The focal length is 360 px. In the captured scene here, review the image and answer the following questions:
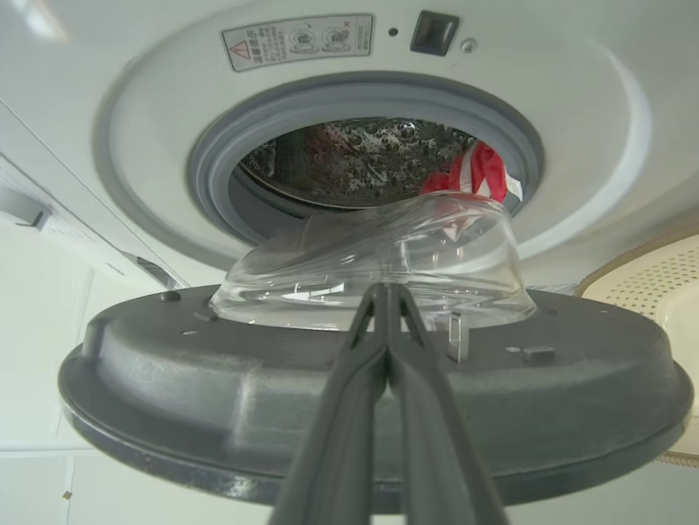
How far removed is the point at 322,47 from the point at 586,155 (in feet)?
0.693

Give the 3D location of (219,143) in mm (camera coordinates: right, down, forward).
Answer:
(-93, -85, 266)

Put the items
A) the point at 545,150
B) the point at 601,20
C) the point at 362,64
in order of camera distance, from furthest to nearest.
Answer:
the point at 545,150 → the point at 362,64 → the point at 601,20

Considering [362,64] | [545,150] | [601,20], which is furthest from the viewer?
[545,150]

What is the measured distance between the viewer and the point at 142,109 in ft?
0.793

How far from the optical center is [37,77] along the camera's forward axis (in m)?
0.195

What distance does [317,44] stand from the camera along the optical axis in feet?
0.668

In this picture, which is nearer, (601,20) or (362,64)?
(601,20)

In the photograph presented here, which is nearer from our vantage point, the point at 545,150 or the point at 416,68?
the point at 416,68

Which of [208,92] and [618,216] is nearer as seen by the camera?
[208,92]

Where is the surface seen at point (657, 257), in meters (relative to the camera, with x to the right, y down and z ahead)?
(0.326, -0.006, 0.350)

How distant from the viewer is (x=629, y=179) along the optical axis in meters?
0.278

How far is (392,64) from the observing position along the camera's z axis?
0.695 feet

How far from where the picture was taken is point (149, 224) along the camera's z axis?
1.150ft

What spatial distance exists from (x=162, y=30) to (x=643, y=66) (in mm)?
252

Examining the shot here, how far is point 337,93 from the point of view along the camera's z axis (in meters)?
0.224

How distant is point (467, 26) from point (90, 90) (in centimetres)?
20.8

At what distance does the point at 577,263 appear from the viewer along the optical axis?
0.432 meters

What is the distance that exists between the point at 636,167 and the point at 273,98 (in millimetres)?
274

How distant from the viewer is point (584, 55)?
0.192m

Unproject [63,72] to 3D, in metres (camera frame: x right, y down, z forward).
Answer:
(-0.149, -0.099, 0.195)

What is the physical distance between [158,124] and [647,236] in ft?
1.521

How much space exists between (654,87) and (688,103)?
0.93 inches
